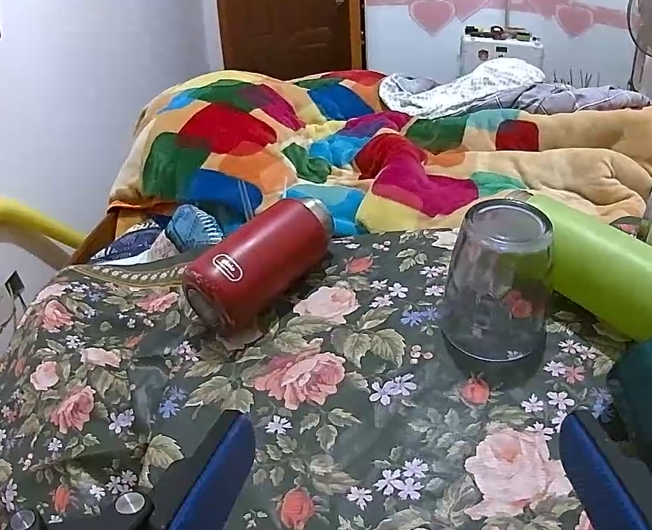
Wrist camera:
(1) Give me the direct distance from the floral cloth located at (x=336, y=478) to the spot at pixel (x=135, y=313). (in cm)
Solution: 33.8 cm
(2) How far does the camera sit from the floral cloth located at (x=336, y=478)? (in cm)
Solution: 20.6 cm
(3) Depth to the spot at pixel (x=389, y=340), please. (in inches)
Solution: 11.0 in
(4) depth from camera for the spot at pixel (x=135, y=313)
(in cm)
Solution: 45.3 cm
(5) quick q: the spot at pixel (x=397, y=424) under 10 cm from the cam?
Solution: no
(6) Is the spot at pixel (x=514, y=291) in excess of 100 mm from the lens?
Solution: yes
